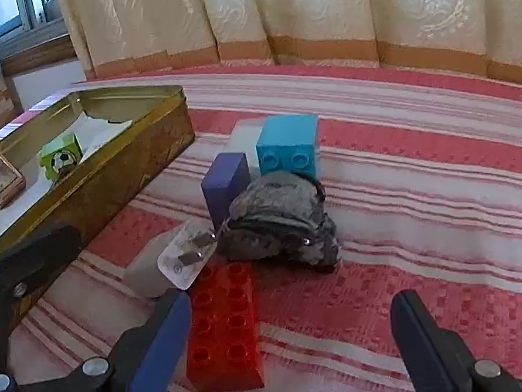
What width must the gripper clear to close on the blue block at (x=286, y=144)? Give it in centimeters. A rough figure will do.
3 cm.
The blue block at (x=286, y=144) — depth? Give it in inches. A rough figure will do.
7 in.
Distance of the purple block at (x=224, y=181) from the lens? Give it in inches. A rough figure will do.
8 in.
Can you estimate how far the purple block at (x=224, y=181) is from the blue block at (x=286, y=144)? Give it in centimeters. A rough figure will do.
5 cm.
